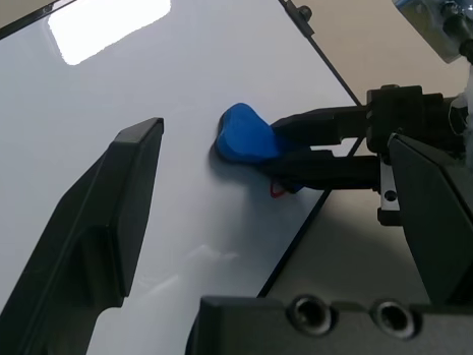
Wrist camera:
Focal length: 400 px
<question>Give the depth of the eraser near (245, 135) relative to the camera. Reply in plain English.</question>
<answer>The camera sees the eraser near (245, 135) at a depth of 285mm.</answer>
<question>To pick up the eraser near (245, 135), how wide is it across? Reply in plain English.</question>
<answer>To grasp the eraser near (245, 135), the gripper must open about 44mm.</answer>
